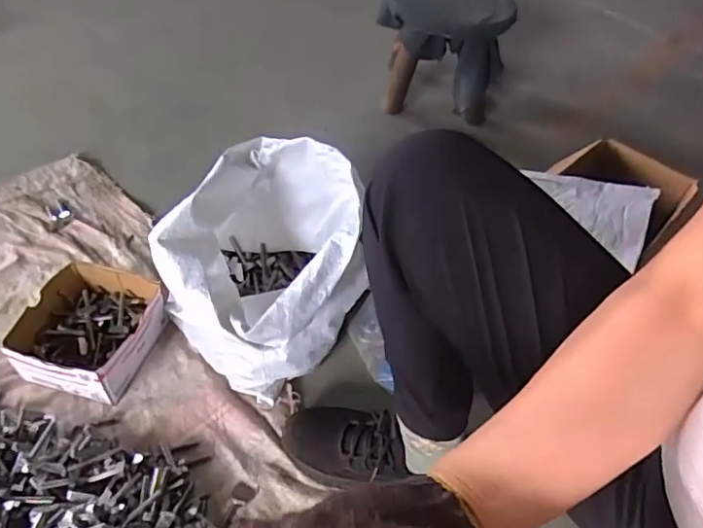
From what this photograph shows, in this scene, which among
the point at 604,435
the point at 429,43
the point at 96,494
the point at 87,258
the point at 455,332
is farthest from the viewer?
the point at 429,43

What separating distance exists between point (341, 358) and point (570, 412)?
495mm

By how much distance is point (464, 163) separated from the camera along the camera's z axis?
43.5 centimetres

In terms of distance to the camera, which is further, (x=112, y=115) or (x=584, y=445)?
(x=112, y=115)

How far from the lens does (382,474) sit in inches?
23.49

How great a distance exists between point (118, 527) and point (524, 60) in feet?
4.142

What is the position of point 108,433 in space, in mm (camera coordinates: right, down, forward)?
(-296, 206, 679)

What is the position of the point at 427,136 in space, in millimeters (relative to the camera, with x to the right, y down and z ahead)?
(62, -103, 433)

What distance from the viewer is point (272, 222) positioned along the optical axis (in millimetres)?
721

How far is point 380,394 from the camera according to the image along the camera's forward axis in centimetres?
70.9

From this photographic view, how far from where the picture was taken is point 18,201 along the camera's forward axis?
925mm

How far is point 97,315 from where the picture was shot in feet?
2.449

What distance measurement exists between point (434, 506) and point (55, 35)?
179.1 centimetres

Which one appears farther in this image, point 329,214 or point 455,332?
point 329,214

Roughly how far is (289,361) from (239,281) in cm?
14.0

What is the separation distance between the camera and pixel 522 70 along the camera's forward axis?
130.1 cm

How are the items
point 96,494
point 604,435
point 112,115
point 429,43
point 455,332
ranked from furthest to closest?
point 112,115
point 429,43
point 96,494
point 455,332
point 604,435

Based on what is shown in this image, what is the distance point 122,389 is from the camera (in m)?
0.709

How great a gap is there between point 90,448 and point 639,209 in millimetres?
750

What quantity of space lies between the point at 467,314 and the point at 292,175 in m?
0.338

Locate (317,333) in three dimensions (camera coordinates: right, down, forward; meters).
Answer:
(-0.044, 0.090, 0.713)

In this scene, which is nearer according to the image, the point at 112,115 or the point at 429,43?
the point at 429,43

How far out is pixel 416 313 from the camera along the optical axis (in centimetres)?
45.5
